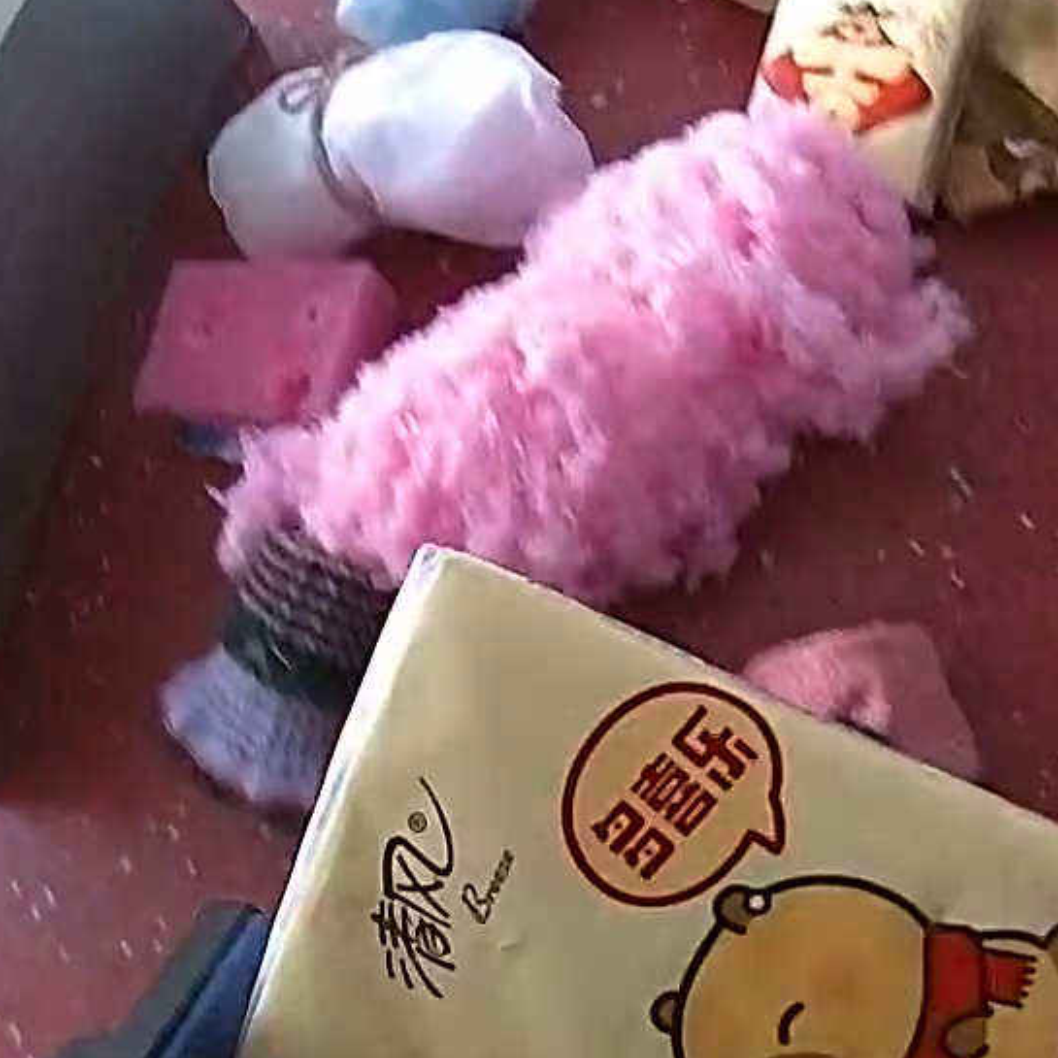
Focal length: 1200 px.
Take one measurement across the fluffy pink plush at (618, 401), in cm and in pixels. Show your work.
Actual size ≈ 14.0 cm
Edge pixels: (388, 580), (893, 190)
Size in the image = √((893 − 388)² + (580 − 190)²) = 638 px
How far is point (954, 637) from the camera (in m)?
0.275
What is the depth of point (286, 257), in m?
0.310
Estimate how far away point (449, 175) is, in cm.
27.0
